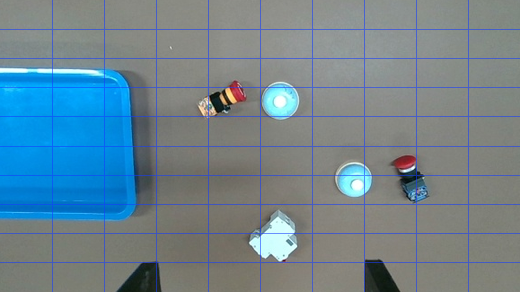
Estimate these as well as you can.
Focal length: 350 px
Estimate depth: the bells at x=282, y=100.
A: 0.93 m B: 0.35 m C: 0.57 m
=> C
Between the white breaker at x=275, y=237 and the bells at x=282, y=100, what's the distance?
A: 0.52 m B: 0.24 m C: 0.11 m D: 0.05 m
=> B
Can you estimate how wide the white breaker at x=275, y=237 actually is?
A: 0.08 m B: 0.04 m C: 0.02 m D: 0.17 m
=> A
